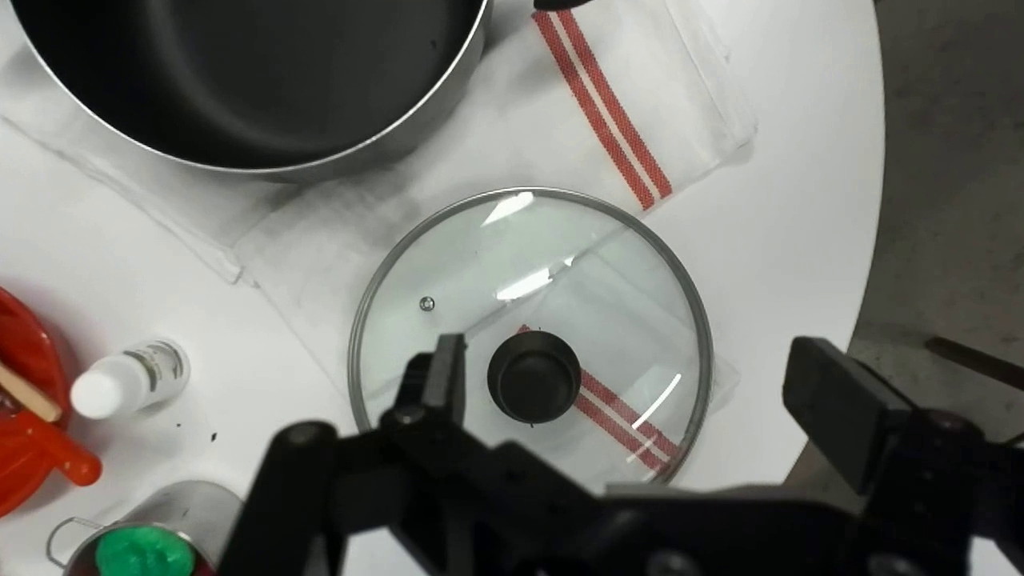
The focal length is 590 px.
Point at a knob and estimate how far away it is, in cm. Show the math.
Position in the image: (534, 378)
Edges: (501, 344), (567, 411)
Size in pixels = sqrt((567 - 501)^2 + (411 - 344)^2) = 94 px
Real size ≈ 6.1 cm
Depth = focal length * real size / size in pixels = 590 * 6.1 / 94 = 38.3 cm
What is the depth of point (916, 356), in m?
1.31
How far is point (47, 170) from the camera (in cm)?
40.2
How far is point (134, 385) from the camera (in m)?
0.35
